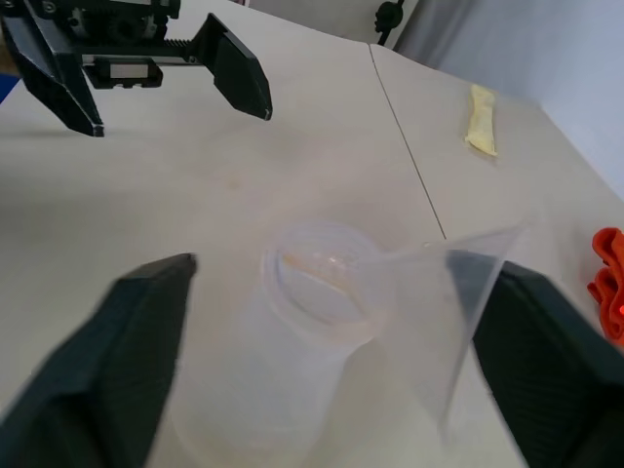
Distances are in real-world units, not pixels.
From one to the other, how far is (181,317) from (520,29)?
1.075m

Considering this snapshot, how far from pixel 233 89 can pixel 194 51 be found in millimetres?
33

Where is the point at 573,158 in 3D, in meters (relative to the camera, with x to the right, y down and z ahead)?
(0.435, -0.121, 0.621)

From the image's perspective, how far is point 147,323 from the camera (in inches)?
2.71

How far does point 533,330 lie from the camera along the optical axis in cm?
6.8

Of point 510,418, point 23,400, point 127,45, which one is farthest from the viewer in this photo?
point 127,45

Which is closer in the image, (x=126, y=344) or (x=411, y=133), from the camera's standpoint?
(x=126, y=344)

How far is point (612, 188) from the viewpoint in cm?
59.6

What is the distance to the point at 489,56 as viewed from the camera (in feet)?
3.193

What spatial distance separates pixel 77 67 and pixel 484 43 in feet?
3.613

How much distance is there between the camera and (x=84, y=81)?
0.158 metres

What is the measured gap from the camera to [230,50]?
220 millimetres

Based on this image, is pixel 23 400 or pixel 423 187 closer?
pixel 23 400

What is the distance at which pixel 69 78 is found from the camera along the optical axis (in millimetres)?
152

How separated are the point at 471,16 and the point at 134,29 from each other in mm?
1145

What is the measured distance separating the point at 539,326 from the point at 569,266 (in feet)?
1.385

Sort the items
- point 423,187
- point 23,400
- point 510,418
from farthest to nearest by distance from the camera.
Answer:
point 423,187, point 510,418, point 23,400

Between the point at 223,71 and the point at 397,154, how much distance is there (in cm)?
25.7

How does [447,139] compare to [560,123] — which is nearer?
[447,139]

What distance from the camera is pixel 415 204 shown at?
38.7 centimetres

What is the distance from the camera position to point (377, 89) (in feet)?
1.748

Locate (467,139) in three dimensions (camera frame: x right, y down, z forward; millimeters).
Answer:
(221, -128, 527)

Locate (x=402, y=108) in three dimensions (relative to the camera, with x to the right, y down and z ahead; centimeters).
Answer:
(12.9, -16.8, 52.1)
